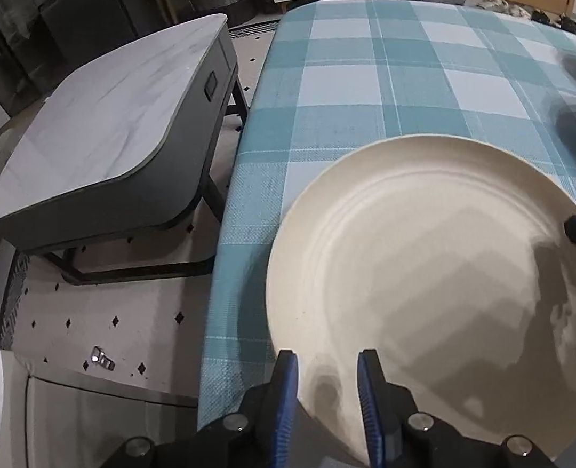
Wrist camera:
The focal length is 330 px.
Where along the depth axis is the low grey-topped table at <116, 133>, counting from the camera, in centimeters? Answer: 48.2 cm.
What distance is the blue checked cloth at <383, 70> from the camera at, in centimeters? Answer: 29.3 cm.
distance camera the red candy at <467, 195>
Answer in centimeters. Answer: Not found.
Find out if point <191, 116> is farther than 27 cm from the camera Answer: Yes.
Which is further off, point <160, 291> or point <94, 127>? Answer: Point <160, 291>.
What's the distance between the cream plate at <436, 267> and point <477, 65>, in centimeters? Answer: 27.9 cm.
